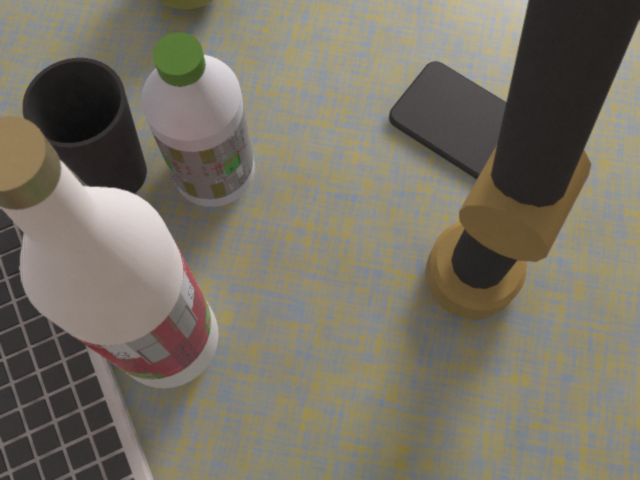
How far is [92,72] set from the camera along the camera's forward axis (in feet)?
1.666

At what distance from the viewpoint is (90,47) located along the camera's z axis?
63.3cm

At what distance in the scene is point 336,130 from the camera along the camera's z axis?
60.6 centimetres

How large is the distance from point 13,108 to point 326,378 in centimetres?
34.3

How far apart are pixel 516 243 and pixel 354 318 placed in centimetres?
17.7

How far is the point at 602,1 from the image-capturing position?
0.801 feet

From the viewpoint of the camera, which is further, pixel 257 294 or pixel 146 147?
pixel 146 147

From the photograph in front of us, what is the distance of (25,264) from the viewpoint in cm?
34.5

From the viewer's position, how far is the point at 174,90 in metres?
0.456

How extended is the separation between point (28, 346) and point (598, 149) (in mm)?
467

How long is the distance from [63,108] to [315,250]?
0.212m

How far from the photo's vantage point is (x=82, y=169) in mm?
516

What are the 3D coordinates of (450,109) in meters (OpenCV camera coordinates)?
(0.107, -0.107, 0.603)

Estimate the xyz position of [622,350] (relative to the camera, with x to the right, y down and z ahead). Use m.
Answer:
(0.223, 0.082, 0.543)

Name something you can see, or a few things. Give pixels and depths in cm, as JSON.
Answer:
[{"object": "cup", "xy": [82, 114], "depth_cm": 54.7}]

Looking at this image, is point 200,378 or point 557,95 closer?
point 557,95

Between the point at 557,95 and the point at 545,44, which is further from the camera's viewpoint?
the point at 557,95

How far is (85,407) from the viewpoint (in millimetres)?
515
